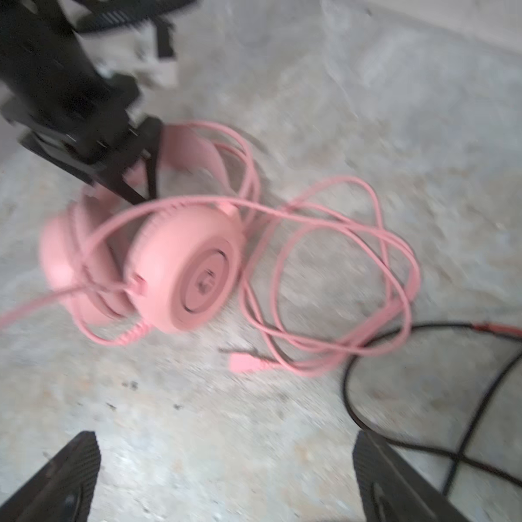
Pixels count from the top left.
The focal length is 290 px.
> Depth estimate for the pink plug at (245, 363), please. Use a full sentence.
In camera coordinates, the pink plug at (245, 363) has a depth of 25.7 cm.
> Depth estimate for the pink headset at (170, 276), please. Use a full sentence.
In camera coordinates, the pink headset at (170, 276) has a depth of 19.5 cm.
> The pink headset at (170, 276) sits on which side of the fingers, left or right? Use a full sentence.
To bring the tool in line with the pink headset at (170, 276), nudge it left.
> Relative to my fingertips, how far to the side is the pink plug at (245, 363)? Use a full sentence.
Seen from the wrist camera, the pink plug at (245, 363) is offset from the fingertips by 2.2 cm right.
